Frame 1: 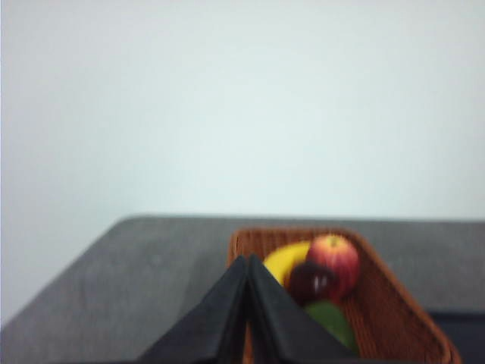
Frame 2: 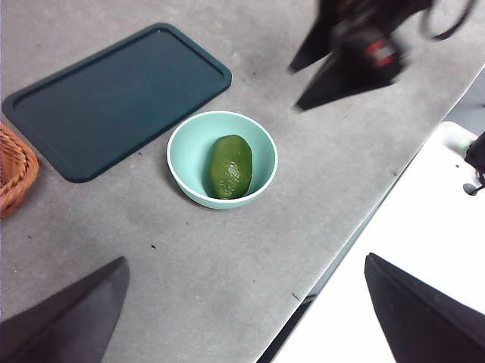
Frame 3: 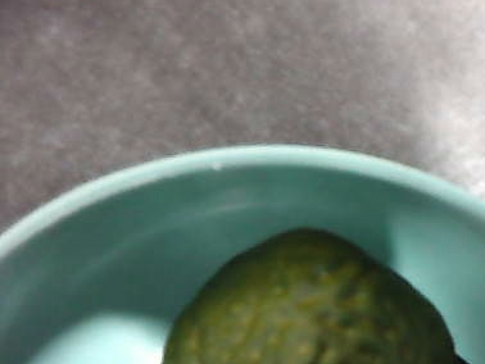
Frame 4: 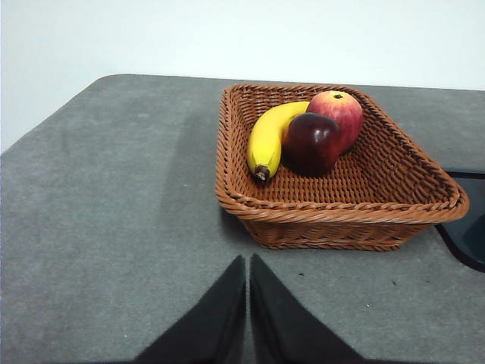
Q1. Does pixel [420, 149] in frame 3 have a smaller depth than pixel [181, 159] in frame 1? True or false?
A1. true

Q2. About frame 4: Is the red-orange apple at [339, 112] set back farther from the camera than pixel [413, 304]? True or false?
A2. true

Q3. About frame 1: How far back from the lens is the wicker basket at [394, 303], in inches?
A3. 13.9

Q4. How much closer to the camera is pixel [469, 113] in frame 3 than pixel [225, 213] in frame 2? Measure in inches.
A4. 10.5

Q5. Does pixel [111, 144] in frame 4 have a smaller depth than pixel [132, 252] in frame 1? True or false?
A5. true

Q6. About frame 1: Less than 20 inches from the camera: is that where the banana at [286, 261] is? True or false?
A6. true

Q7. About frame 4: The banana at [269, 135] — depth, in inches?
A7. 14.6

